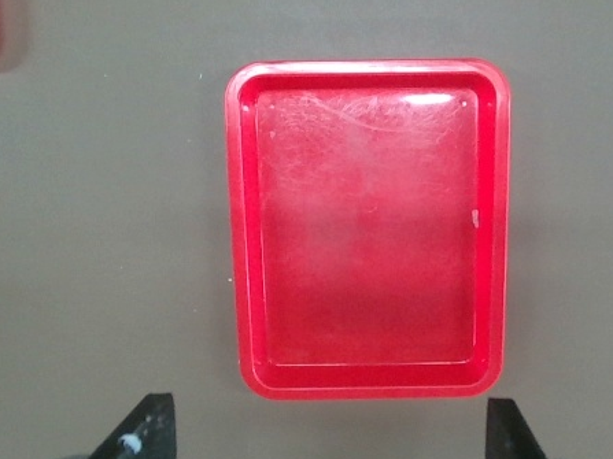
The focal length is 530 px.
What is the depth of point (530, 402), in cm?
57.4
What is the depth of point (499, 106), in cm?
49.7
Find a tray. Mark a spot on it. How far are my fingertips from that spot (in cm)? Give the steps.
Where the fingertips would meet: at (336, 409), depth: about 16.4 cm
Tray: at (369, 165), depth: about 53.0 cm
Ahead = object depth - fingertip depth = 53.0 - 16.4 = 36.6 cm
Right of the fingertips: about 0.9 cm
Down from the fingertips: about -11.0 cm
Distance = sqrt(ahead^2 + right^2 + down^2) = sqrt(36.6^2 + 0.9^2 + (-11.0)^2) = 38.2 cm
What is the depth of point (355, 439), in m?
0.580
